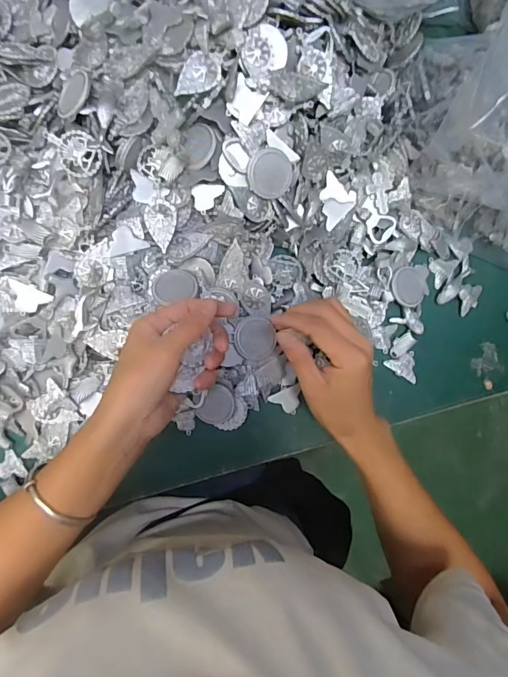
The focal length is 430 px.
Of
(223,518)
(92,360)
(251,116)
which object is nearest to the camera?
(251,116)

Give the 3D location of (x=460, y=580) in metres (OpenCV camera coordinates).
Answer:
(0.151, 0.178, 0.314)

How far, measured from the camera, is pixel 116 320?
377 millimetres

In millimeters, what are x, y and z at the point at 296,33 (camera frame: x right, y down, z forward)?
(34, -246, 345)

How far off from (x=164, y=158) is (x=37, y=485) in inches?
10.93

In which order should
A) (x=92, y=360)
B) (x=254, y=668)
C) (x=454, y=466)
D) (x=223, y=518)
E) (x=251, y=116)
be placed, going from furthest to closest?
(x=454, y=466)
(x=223, y=518)
(x=92, y=360)
(x=251, y=116)
(x=254, y=668)

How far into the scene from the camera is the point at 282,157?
36.5 centimetres

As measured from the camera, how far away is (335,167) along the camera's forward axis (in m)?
0.404

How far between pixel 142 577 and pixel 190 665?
2.39 inches

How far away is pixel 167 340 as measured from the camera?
30.2cm

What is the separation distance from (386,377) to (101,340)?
0.890ft

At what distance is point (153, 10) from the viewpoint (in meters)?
0.341

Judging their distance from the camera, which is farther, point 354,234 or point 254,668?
point 354,234

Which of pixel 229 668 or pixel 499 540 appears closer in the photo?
pixel 229 668

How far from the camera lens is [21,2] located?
0.378m

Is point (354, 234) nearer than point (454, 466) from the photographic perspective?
Yes

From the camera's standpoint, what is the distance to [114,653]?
21.9cm

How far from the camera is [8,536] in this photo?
11.55 inches

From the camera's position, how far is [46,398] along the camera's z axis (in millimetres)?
377

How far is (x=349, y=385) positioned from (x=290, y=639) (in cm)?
17.0

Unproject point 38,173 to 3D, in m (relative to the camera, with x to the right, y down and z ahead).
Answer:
(-0.180, -0.138, 0.358)

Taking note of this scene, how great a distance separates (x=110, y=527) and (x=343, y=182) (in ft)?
1.437

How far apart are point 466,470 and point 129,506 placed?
1025 millimetres
